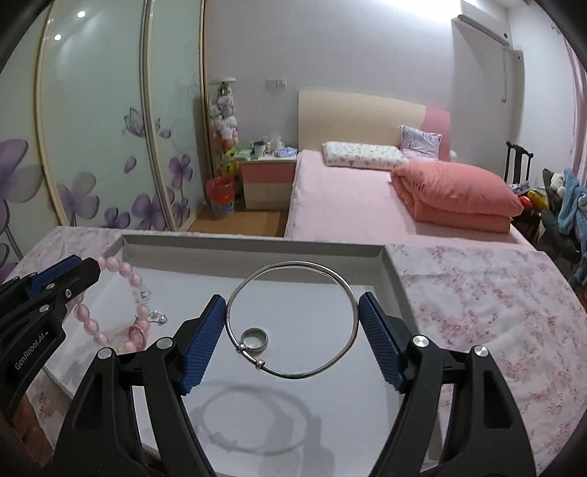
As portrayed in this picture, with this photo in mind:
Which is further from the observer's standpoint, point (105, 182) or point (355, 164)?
point (355, 164)

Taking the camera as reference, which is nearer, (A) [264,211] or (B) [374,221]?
(B) [374,221]

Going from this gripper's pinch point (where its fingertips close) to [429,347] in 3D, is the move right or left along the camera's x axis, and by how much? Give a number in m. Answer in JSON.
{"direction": "right", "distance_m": 0.048}

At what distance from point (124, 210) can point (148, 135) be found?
1.650 feet

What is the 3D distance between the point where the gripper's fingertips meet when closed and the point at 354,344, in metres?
0.076

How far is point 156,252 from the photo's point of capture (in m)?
0.242

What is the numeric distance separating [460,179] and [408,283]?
0.971m

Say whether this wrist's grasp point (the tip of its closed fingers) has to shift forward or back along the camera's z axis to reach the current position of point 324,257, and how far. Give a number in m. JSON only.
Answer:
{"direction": "forward", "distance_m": 0.101}

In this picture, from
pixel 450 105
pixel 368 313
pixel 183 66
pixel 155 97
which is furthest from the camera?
pixel 450 105

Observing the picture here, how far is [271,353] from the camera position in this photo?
0.522 feet

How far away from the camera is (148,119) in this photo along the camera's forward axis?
106.0 centimetres

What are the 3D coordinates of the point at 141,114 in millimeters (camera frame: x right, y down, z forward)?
(-938, -765, 1003)

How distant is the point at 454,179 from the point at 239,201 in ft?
5.628

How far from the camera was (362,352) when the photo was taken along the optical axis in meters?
0.156

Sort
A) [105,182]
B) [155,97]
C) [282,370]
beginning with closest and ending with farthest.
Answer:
[282,370], [105,182], [155,97]

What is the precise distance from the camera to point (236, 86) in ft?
5.455

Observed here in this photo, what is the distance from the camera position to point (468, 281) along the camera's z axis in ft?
0.701

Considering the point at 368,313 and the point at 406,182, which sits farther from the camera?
the point at 406,182

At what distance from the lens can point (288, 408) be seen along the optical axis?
0.121 metres

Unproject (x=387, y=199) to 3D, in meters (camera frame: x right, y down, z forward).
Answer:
(0.508, -0.212, 1.133)

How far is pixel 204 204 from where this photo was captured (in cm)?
202.4

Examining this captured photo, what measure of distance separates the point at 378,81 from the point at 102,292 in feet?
7.282

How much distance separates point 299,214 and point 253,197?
99.4cm

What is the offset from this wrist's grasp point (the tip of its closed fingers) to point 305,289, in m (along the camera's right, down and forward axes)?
(0.011, 0.013, 0.086)

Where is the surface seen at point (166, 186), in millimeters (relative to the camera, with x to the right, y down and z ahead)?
(-896, -368, 1385)

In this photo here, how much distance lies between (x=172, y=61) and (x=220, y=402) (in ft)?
6.307

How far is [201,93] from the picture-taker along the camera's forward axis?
5.367 feet
